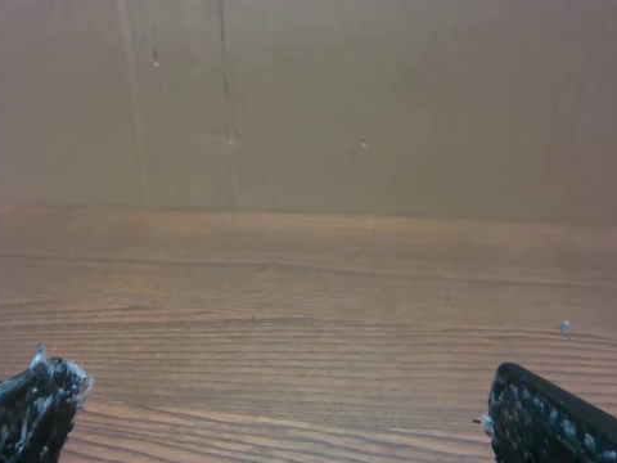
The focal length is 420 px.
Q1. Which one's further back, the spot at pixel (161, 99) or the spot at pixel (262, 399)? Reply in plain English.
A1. The farther one is the spot at pixel (161, 99).

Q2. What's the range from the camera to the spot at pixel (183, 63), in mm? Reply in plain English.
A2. The camera is 566 mm from the spot at pixel (183, 63).

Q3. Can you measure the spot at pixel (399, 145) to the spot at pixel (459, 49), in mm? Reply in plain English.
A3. Approximately 140 mm.

